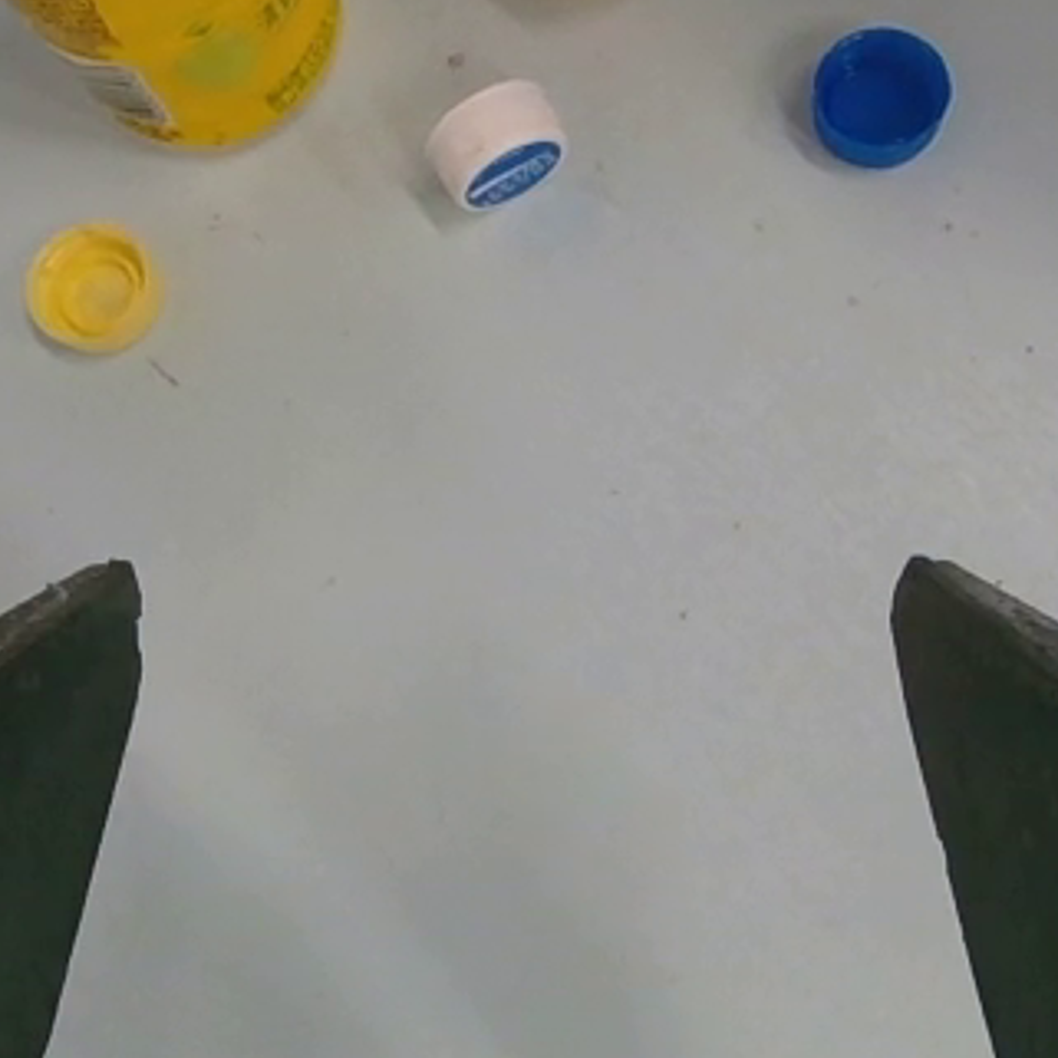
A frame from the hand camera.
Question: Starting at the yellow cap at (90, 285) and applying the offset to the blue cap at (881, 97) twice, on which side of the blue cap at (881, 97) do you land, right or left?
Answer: right

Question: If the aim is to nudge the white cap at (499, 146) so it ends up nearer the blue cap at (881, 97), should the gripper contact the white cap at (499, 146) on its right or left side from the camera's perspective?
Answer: left

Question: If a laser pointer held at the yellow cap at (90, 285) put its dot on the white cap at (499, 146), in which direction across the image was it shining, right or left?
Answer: right

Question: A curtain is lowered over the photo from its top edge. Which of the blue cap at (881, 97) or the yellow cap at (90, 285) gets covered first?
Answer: the blue cap

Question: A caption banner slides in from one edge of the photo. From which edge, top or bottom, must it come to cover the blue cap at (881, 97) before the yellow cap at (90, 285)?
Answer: top

